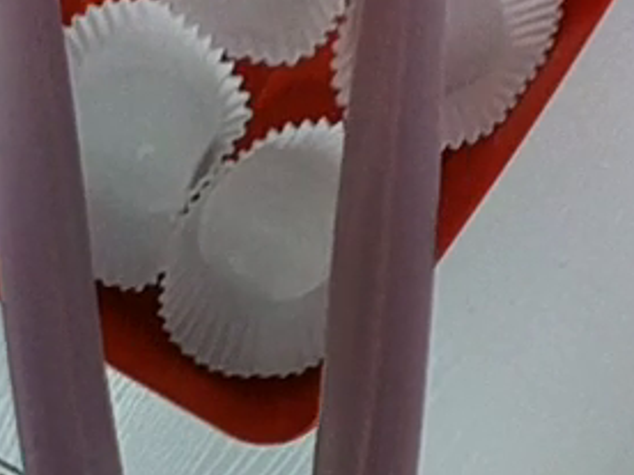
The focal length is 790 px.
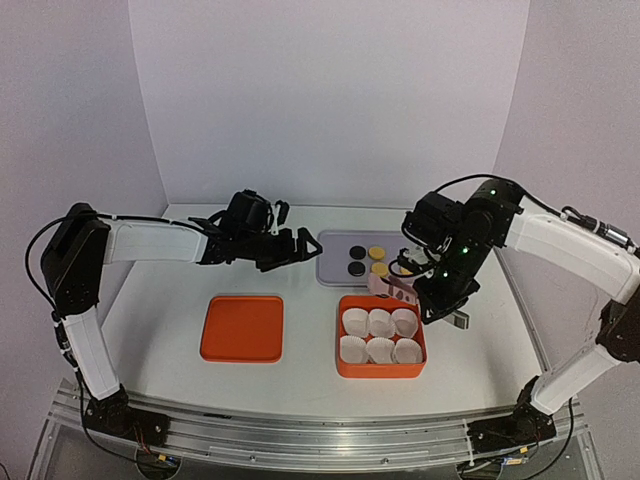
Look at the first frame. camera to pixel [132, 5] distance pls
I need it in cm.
22.0
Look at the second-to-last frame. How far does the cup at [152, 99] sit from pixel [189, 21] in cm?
2.7
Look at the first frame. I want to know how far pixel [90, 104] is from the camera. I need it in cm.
23.3
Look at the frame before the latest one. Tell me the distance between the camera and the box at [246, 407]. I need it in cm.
23.3
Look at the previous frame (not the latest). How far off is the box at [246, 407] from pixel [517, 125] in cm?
11.4
